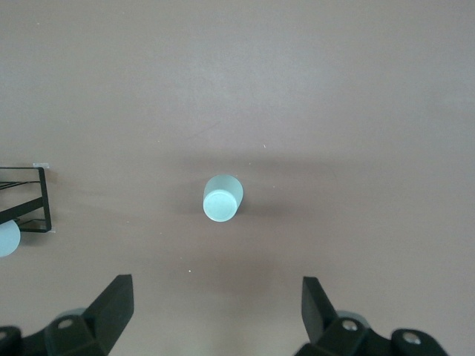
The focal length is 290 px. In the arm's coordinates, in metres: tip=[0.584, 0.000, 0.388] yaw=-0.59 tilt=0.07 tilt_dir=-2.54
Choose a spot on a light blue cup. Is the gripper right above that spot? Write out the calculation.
Light blue cup: pixel (223, 189)
Going straight down, the gripper lands at: (237, 172)
Offset right in the picture: about -0.020 m
Offset up in the picture: about -0.016 m
Picture right, in the arm's axes = (cos(yaw), sin(yaw)) = (cos(-0.59), sin(-0.59)) = (0.831, -0.556)
Picture up, in the arm's axes = (-sin(yaw), cos(yaw)) = (0.556, 0.831)
Move = offset right * picture right + offset up * picture up = -0.020 * (0.831, -0.556) + (-0.016) * (0.556, 0.831) = (-0.026, -0.002) m
Target = tip + move = (0.584, 0.000) + (-0.026, -0.002) = (0.558, -0.002) m
Length of the move = sqrt((-0.026)^2 + (-0.002)^2) = 0.026 m
Lined up (within 0.02 m)? 0.026 >= 0.02, so no
